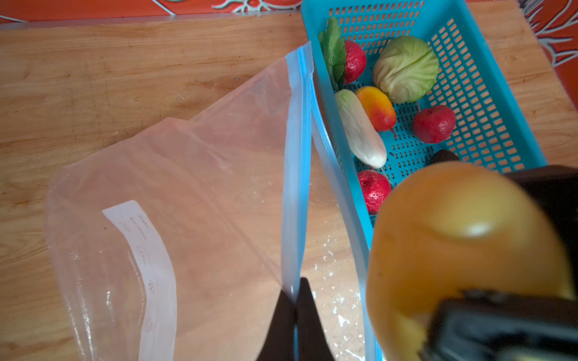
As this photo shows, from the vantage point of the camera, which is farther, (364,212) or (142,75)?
(142,75)

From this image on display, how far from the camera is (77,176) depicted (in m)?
0.30

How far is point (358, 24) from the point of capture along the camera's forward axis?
1.102 feet

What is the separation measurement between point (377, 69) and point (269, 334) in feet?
1.23

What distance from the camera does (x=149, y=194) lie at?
11.89 inches

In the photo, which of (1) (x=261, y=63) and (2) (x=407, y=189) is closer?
(2) (x=407, y=189)

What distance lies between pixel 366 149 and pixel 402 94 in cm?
11.1

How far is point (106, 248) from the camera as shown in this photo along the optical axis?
279 millimetres

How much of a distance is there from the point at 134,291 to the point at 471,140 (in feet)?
1.80

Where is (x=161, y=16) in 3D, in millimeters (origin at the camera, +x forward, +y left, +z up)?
(397, 261, 289)

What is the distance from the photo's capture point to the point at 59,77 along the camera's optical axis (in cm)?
33.1

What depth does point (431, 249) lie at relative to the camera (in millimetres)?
62

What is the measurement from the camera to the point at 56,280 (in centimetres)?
26.5

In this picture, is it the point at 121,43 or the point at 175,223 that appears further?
the point at 121,43

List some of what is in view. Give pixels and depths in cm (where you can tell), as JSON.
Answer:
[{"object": "cabbage", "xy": [406, 69], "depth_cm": 30.9}, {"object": "clear zip-top bag", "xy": [194, 187]}, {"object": "teal basket", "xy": [497, 94], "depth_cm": 28.6}, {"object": "yellow potato", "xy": [462, 250]}]

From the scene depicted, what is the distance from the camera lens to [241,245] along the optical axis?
0.30 m

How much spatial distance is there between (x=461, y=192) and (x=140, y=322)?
0.37 metres

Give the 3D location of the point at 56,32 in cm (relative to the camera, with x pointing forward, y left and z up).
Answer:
(35.0, 41.2, 22.7)
